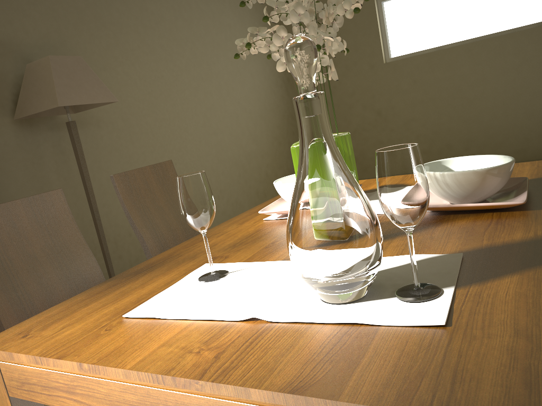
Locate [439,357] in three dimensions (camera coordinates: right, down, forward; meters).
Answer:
(0.20, 0.18, 0.56)

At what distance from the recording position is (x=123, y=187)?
70.7 inches

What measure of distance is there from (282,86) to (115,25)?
2986 millimetres

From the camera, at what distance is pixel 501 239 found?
0.92 m

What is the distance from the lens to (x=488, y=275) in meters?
0.76

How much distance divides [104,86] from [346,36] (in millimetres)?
4095

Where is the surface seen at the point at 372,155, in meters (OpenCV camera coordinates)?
(1.45, -0.67, 6.66)

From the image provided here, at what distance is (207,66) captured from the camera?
17.0ft

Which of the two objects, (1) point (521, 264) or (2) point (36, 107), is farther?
(2) point (36, 107)

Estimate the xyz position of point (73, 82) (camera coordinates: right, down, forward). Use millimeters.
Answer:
(-1308, -802, 3114)

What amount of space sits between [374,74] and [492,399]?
6.32 meters

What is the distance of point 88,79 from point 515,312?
3198mm

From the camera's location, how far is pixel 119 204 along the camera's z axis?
3996mm

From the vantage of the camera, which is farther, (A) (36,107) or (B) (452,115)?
(B) (452,115)

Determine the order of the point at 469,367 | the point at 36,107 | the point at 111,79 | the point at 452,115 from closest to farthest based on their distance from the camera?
the point at 469,367 → the point at 36,107 → the point at 111,79 → the point at 452,115

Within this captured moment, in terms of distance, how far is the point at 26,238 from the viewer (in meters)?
1.43

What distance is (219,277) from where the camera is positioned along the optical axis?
1.01 m

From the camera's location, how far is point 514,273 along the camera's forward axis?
75 cm

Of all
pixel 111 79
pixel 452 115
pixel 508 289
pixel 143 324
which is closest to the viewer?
pixel 508 289

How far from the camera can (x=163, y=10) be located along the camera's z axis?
15.3ft

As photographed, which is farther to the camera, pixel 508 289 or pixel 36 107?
pixel 36 107

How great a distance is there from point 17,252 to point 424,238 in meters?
1.15

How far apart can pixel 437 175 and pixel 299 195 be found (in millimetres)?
551
